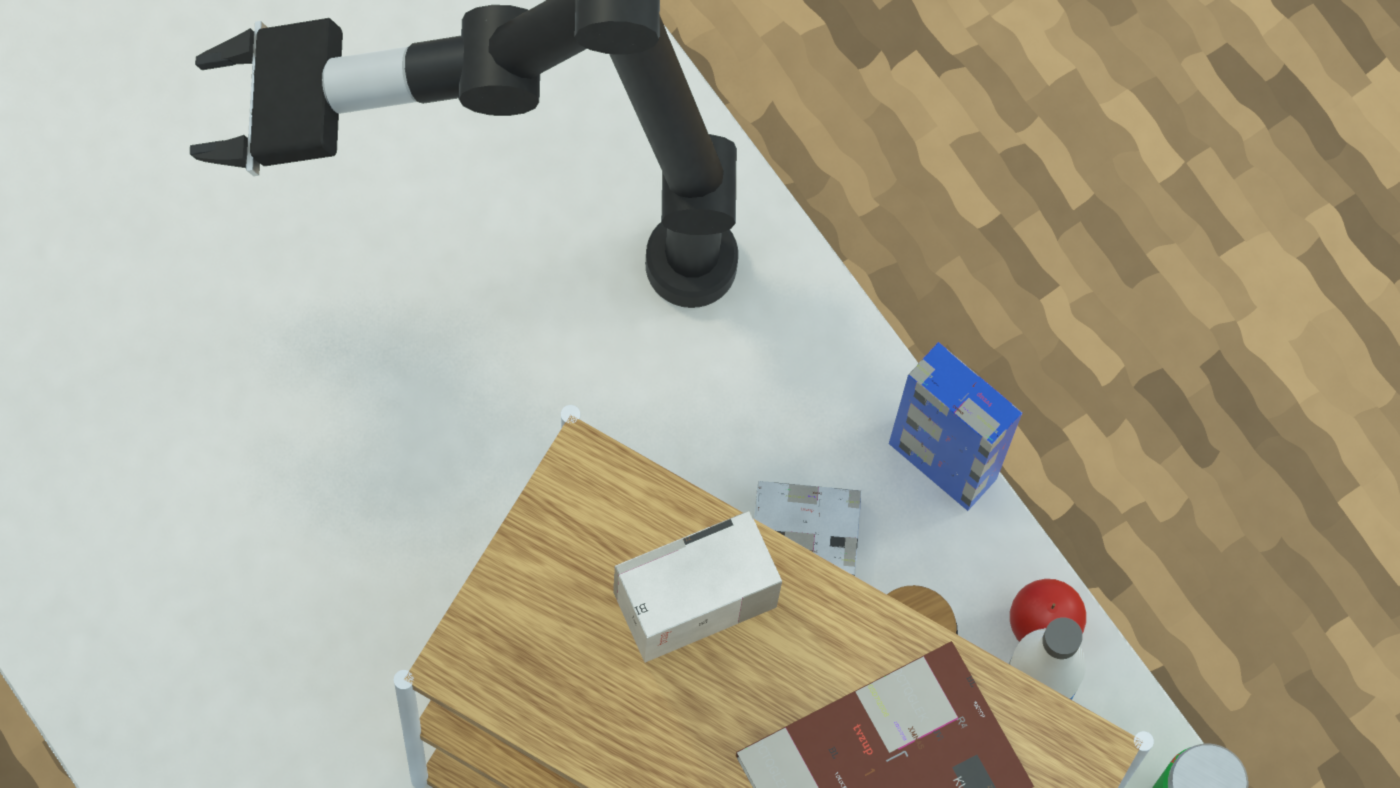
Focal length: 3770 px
Question: Measure the straight-line distance from the box at <697, 586> to the spot at <345, 347>. Report lengths in feet. No need to be exact.
Answer: 2 feet.

Question: Measure the straight-line distance from the book at <894, 736> to the spot at <580, 326>. Report lengths in feet. No need to be exact.
Answer: 2 feet.

Question: Measure the straight-line distance from the spot at <830, 535> to the spot at <194, 556>. Report lengths in feet. No need to be exact.
Answer: 2 feet.

Question: Measure the straight-line distance from the spot at <788, 534> to the spot at <534, 79>. Report lengths in feet. No need to be exact.
Answer: 2 feet.

